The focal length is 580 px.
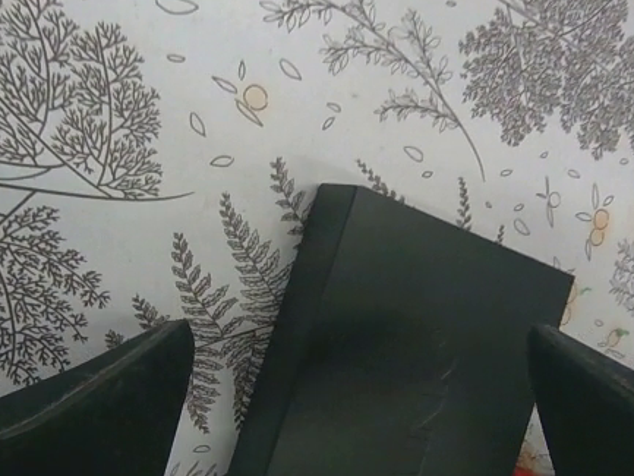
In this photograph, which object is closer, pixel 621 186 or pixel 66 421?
pixel 66 421

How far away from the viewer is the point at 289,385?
16.1 centimetres

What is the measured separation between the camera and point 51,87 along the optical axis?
15.1 centimetres

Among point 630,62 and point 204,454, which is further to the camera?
point 630,62

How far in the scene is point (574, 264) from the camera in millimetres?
240

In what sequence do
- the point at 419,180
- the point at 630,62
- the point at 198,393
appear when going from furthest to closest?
the point at 630,62, the point at 419,180, the point at 198,393

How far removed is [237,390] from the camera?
0.180m

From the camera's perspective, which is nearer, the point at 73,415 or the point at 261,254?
the point at 73,415

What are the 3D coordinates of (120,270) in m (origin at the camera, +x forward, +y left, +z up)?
(0.162, 0.054, -0.009)

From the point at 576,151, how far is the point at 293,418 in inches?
6.35

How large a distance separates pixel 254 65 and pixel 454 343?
4.17 inches

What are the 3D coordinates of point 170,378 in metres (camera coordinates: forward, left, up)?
(0.136, 0.034, -0.033)

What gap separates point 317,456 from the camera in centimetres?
16.5

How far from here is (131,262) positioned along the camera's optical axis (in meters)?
0.163

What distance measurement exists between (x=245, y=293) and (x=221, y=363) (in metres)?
0.023

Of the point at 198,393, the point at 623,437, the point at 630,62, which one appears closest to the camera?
the point at 623,437

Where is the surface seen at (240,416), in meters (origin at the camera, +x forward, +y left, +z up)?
(0.181, 0.024, -0.057)

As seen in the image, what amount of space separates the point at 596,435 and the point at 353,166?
0.115 m

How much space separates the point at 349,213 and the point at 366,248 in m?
0.012

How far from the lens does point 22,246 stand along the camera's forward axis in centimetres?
15.2

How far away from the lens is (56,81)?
5.97 inches

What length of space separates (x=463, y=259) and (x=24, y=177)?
126 mm

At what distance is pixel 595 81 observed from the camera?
234 millimetres
